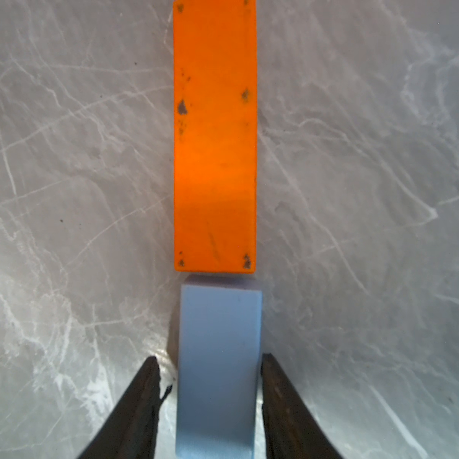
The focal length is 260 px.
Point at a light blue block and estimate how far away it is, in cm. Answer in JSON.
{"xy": [220, 318], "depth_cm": 8.9}
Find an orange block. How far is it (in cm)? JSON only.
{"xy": [214, 139], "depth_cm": 8.8}
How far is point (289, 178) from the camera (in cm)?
10.0
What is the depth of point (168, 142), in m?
0.10
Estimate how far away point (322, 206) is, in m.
0.10
